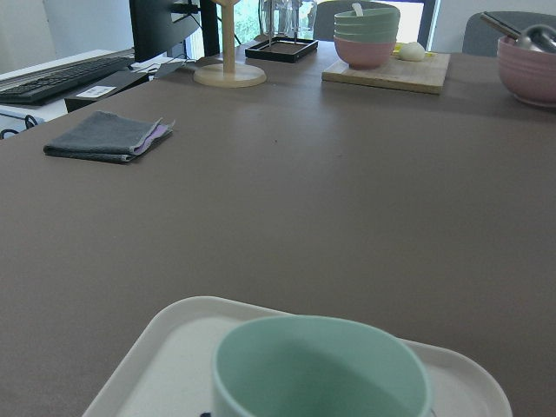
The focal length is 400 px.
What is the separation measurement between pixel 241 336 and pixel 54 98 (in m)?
1.03

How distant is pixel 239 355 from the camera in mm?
159

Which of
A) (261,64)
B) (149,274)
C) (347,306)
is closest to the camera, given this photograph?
(347,306)

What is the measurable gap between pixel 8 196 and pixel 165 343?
0.28m

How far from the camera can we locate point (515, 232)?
14.90 inches

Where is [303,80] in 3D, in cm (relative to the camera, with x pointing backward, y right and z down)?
(-82.4, 5.1, -26.6)

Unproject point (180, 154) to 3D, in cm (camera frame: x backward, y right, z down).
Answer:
(-51.0, -12.4, -7.2)

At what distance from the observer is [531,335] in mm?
274

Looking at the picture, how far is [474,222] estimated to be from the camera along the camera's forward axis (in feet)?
1.28

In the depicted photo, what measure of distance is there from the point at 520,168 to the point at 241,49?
2.483ft

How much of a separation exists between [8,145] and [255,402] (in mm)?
519

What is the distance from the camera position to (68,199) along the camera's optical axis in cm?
41.3

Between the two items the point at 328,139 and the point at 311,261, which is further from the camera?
the point at 328,139

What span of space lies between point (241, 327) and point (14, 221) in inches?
12.57

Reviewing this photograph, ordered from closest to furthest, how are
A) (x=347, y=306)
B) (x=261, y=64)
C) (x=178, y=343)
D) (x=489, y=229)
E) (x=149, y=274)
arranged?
(x=178, y=343), (x=347, y=306), (x=149, y=274), (x=489, y=229), (x=261, y=64)

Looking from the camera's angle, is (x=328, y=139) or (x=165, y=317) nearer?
(x=165, y=317)

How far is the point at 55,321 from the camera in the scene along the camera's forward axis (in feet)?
0.91

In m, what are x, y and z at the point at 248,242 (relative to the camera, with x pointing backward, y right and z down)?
(-0.356, -0.026, 0.028)

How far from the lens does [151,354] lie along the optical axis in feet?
0.83

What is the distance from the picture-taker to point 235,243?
356 millimetres

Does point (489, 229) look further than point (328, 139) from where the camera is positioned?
No

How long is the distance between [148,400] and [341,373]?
12.3cm

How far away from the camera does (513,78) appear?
0.69m
